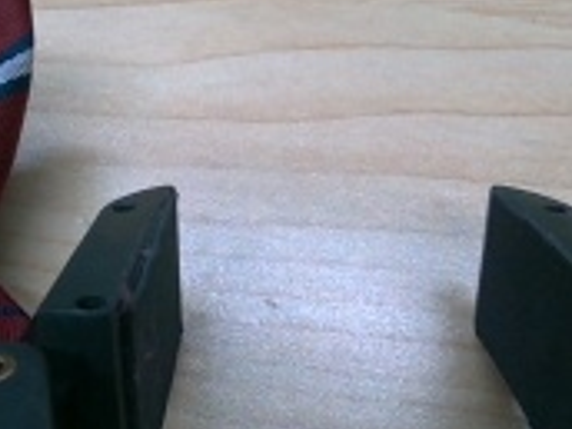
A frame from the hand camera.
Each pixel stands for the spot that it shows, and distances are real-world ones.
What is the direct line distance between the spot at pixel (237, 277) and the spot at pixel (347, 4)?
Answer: Approximately 6.3 centimetres.
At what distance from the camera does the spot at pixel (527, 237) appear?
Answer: Approximately 8.5 centimetres.
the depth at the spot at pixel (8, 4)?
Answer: Approximately 10.3 centimetres.
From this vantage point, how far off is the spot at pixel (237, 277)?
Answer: Approximately 11.4 centimetres.
